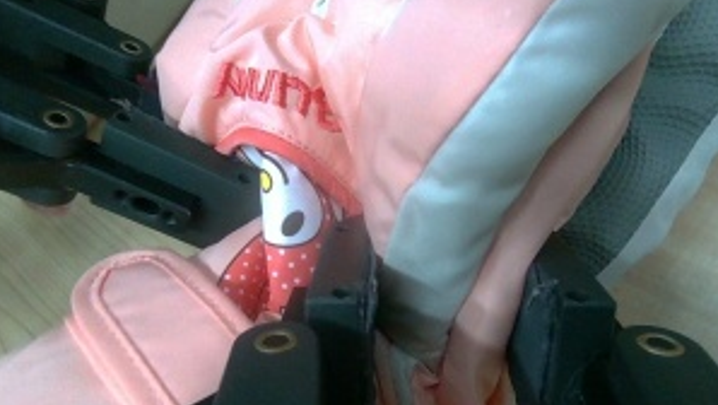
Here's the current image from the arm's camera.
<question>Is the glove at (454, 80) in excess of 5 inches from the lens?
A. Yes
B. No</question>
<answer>B. No</answer>
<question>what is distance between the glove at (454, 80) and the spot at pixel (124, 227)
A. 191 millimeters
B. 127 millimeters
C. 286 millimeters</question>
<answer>A. 191 millimeters</answer>
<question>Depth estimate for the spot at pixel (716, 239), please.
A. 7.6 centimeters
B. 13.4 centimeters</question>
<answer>B. 13.4 centimeters</answer>
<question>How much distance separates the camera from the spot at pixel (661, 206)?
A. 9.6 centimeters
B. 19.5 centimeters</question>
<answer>A. 9.6 centimeters</answer>
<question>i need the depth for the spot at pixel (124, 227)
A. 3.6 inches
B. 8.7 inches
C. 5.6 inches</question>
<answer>B. 8.7 inches</answer>
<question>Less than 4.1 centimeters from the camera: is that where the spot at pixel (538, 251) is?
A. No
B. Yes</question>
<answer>A. No</answer>
